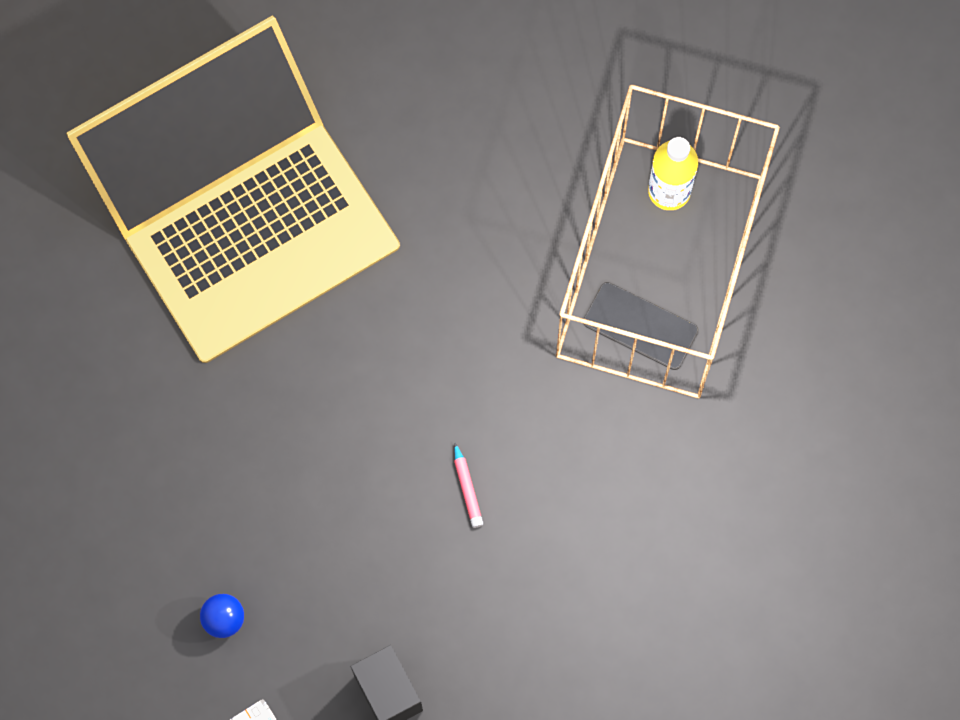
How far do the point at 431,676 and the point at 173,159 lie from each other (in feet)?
2.644

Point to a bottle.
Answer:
(672, 174)

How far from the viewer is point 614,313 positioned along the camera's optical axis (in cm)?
321.8

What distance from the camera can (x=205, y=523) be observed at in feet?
10.316

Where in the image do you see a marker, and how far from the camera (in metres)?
[467,489], 3.141 metres

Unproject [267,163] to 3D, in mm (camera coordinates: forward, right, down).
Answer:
(3278, -305, -282)

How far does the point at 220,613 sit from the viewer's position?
305.0 cm

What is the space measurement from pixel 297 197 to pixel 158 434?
1.289 feet

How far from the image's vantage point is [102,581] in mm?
3122

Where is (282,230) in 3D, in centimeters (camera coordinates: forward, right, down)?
(325.0, -28.1, -18.4)

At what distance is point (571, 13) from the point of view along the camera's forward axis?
3.355 meters

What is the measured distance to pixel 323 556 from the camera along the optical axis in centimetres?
313.1

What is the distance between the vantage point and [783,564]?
3126 mm

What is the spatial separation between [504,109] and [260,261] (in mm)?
419

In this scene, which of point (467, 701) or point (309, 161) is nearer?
point (467, 701)

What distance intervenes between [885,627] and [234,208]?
108.1 cm

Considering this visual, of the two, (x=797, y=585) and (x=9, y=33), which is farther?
(x=9, y=33)

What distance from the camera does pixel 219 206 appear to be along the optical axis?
128.31 inches
